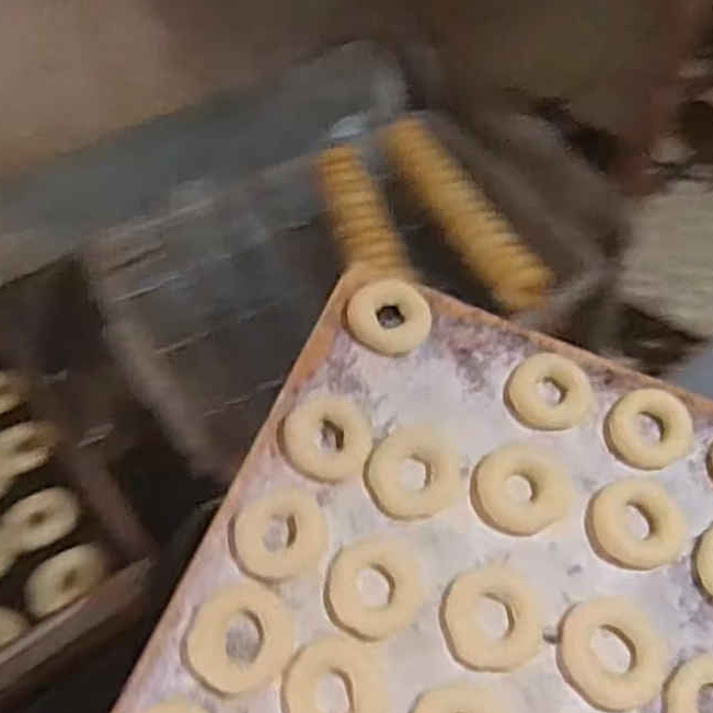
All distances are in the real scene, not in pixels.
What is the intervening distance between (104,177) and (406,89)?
552mm

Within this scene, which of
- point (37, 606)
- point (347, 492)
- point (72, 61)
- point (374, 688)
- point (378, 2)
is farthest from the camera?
point (378, 2)

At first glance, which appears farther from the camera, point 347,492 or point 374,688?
point 347,492

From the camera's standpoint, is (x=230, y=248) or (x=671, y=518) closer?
(x=671, y=518)

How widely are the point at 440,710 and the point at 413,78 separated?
3.700 feet

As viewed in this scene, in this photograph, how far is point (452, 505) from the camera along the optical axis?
0.600 m

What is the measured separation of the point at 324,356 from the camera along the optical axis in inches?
25.53

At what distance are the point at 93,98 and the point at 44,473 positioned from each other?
1.846 ft

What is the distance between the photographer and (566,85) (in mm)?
1244

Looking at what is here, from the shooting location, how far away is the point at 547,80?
49.85 inches

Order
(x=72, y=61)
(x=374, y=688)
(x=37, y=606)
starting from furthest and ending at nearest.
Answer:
1. (x=72, y=61)
2. (x=37, y=606)
3. (x=374, y=688)

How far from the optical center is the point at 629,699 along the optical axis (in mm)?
545

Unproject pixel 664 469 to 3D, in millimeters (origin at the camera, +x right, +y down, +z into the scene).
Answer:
(244, 89, 615)

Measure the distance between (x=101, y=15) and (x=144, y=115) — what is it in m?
0.156

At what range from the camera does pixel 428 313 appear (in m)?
0.663

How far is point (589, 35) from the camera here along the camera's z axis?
1169 mm

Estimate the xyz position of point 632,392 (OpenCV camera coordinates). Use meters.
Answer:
(0.227, 0.029, 0.637)

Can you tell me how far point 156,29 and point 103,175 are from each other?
242mm

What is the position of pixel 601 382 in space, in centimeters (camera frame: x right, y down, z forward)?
(20.5, 2.2, 64.8)

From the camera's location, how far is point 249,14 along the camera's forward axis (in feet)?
4.175

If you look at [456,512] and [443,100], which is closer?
[456,512]

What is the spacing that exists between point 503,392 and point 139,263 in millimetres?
621

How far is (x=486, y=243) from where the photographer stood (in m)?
1.126
